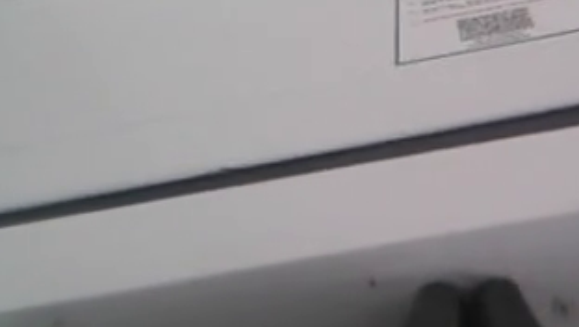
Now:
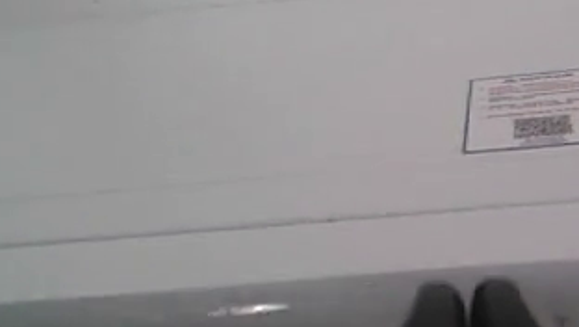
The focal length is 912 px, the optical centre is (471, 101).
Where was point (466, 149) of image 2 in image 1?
[400, 61]
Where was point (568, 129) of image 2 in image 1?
[528, 23]
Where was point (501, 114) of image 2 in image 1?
[440, 16]
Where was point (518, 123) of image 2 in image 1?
[463, 24]
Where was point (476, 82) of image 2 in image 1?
out of view
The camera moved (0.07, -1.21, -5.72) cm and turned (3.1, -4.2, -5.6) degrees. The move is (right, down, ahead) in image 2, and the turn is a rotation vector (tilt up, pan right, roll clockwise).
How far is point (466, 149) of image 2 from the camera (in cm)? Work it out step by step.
Same point in image 1: (400, 61)
Lens distortion: small
With the camera's turn undone = (400, 61) rotated by (-3.1, 4.2, 5.6) degrees = (469, 107)
Disparity in y = 107 - 149 = -42 px
Pixels from centre = 107 - 101 = 6 px
Depth = (focal length * move down - pixels from centre * move ahead) / disparity = (912 * (-1.21) - 6 * (-5.72)) / (-42) = (-1103.52 - (-34.32)) / (-42) = -1069.2 / (-42) = 25.5 cm
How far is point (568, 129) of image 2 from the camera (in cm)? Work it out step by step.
Same point in image 1: (528, 23)
Lens distortion: small
With the camera's turn undone = (528, 23) rotated by (-3.1, 4.2, 5.6) degrees = (600, 81)
Disparity in y = 81 - 129 = -48 px
Pixels from centre = 81 - 101 = -20 px
Depth = (focal length * move down - pixels from centre * move ahead) / disparity = (912 * (-1.21) - (-20) * (-5.72)) / (-48) = (-1103.52 - 114.4) / (-48) = -1217.92 / (-48) = 25.4 cm
